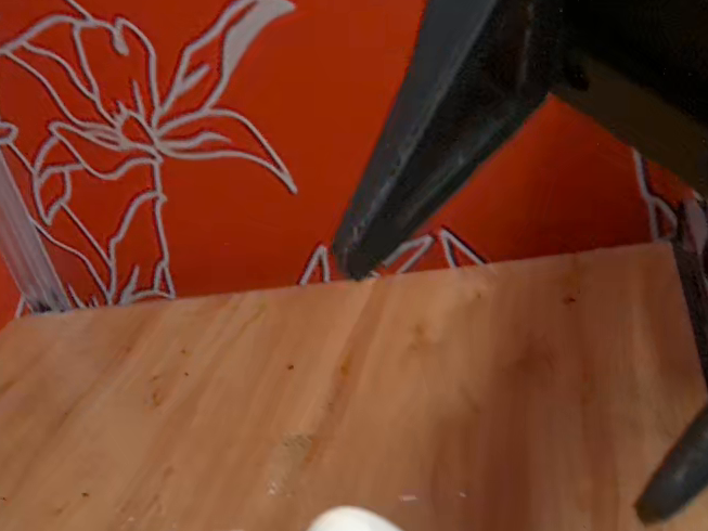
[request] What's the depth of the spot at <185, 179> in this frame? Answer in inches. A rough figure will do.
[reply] Its depth is about 32 in.
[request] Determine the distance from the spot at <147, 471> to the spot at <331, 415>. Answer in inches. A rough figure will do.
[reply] The distance is about 6 in.
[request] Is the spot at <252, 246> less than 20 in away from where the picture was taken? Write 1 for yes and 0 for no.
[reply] 0
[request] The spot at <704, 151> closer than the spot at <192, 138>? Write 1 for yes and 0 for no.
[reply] 1
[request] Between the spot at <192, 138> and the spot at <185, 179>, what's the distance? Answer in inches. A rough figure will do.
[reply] Roughly 2 in.
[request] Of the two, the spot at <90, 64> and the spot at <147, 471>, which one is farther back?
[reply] The spot at <90, 64>, I'd say.
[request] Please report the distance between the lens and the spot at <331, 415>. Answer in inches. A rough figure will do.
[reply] Its depth is about 21 in.
